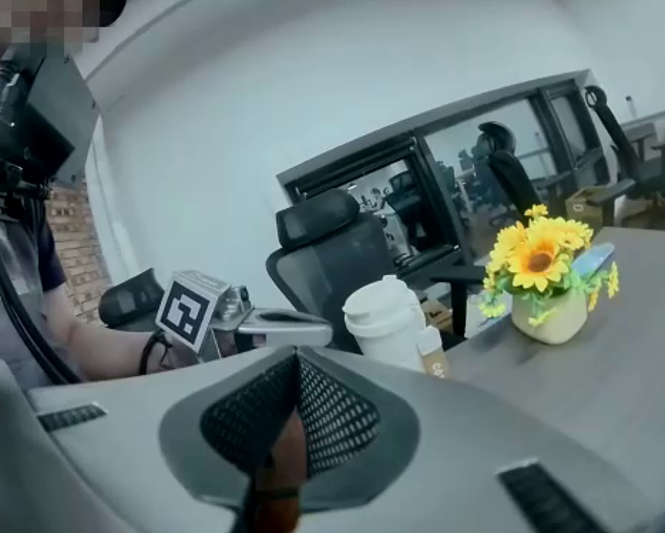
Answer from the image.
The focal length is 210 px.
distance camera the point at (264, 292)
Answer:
Roughly 1.100 m
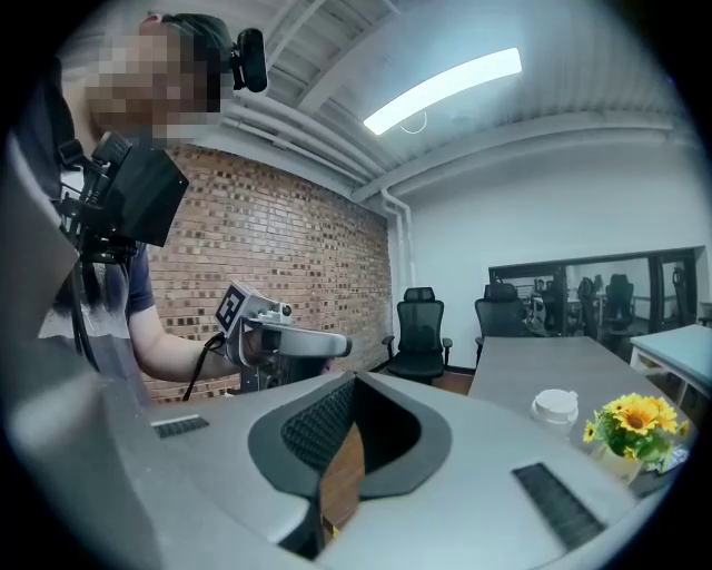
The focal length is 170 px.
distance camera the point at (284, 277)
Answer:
Roughly 1.325 m
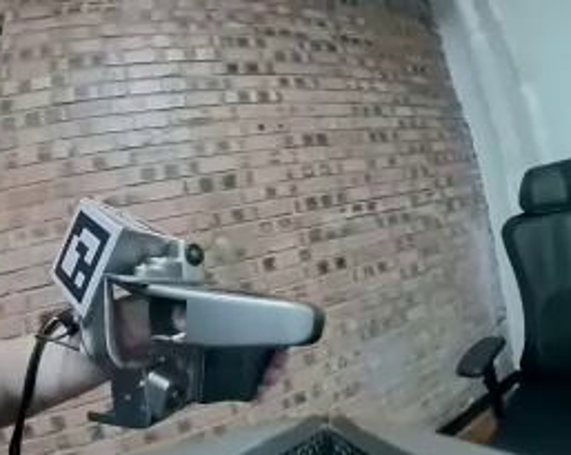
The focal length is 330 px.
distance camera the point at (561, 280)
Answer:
Roughly 0.807 m
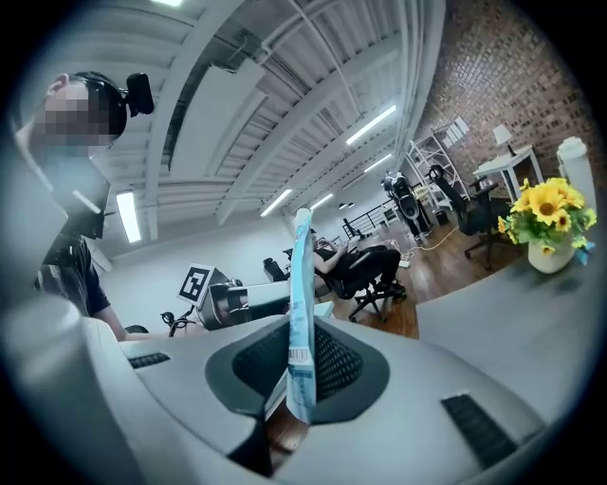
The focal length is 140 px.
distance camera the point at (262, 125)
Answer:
Roughly 1.748 m
